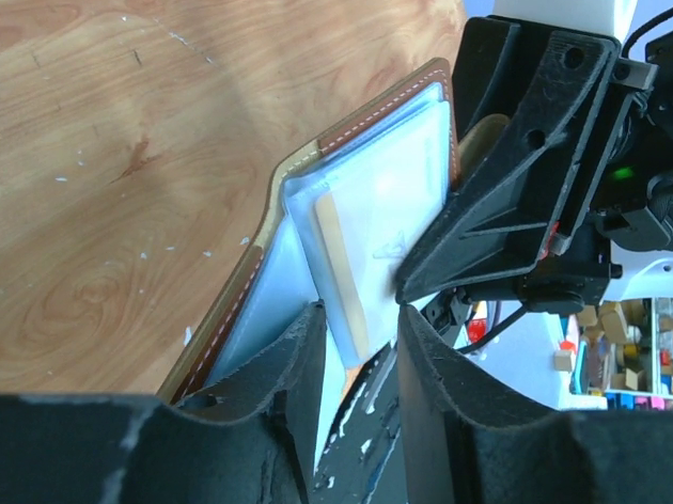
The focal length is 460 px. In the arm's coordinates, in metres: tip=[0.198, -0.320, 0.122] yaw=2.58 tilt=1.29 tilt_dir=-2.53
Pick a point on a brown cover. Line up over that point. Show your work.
Brown cover: pixel (186, 378)
Where the gripper would land: (164, 321)
Error right in the picture: about -0.055 m, after correcting for the viewing angle (in raw pixels, the point is right of the landing spot)
Error up in the picture: about -0.019 m
Picture right, in the arm's axes = (cos(yaw), sin(yaw)) = (cos(2.58), sin(2.58)) = (-0.846, 0.533)
Picture up, in the arm's axes = (-sin(yaw), cos(yaw)) = (-0.533, -0.846)
Move = error right * picture right + error up * picture up = -0.055 * (-0.846, 0.533) + (-0.019) * (-0.533, -0.846) = (0.057, -0.013) m
Target = tip + move = (0.198, -0.320) + (0.057, -0.013) = (0.255, -0.333) m
Length of the move = sqrt(0.057^2 + (-0.013)^2) = 0.058 m
Already lined up (within 0.02 m)? 0.058 >= 0.02, so no
